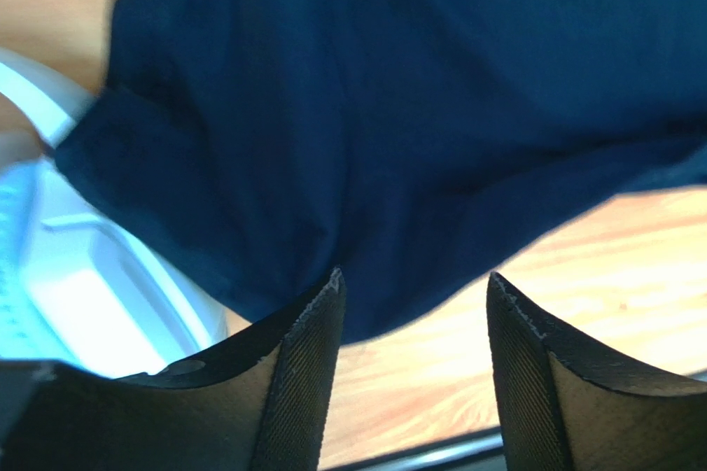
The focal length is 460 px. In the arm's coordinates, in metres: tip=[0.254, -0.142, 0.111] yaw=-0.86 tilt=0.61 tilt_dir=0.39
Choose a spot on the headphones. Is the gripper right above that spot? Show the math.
Headphones: at (82, 300)
Spot straight below the gripper: (375, 205)
Gap right in the picture ≈ -0.103 m
Gap up in the picture ≈ -0.003 m
Picture right, in the arm's axes = (cos(yaw), sin(yaw)) = (cos(-0.86), sin(-0.86)) = (0.652, -0.758)
Picture up, in the arm's axes = (-sin(yaw), cos(yaw)) = (0.758, 0.652)
Move = gap right × picture right + gap up × picture up = -0.103 × (0.652, -0.758) + (-0.003) × (0.758, 0.652) = (-0.069, 0.076) m
Target = tip + move = (0.254, -0.142) + (-0.069, 0.076) = (0.185, -0.066) m
Length of the move = √((-0.069)² + 0.076²) = 0.103 m
Lined up (within 0.02 m)? 0.103 ≥ 0.02, so no
